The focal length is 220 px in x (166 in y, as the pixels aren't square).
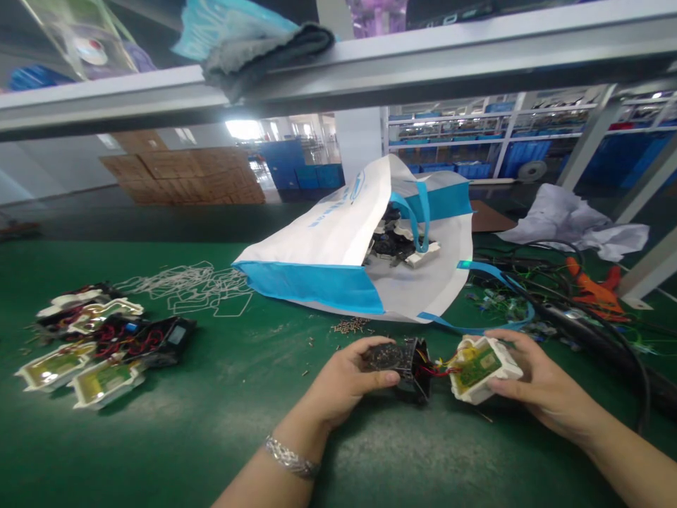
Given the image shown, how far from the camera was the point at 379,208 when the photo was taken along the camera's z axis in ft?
1.004

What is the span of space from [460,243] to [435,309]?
0.688 ft

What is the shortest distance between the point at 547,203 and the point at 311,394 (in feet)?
2.448

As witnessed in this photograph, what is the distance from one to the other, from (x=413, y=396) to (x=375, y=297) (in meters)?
0.157

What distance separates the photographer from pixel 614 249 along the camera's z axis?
0.464m

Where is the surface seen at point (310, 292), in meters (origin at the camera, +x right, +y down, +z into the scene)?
(-0.044, 0.085, 0.378)

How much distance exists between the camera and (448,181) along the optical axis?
0.452m

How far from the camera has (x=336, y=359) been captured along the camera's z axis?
256 mm

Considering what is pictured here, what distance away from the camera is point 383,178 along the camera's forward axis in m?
0.333

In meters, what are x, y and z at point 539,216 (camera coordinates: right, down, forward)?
(0.513, -0.129, 0.520)

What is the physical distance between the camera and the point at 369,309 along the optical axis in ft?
0.956

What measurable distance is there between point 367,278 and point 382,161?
0.240 m

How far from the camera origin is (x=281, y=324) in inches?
16.98

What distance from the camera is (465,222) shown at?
46.6cm

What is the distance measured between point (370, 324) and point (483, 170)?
5.603 meters

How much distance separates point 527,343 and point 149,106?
2.245 ft

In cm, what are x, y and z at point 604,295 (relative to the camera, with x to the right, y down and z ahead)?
(47.4, 9.9, 35.0)

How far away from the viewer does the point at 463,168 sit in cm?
437.1
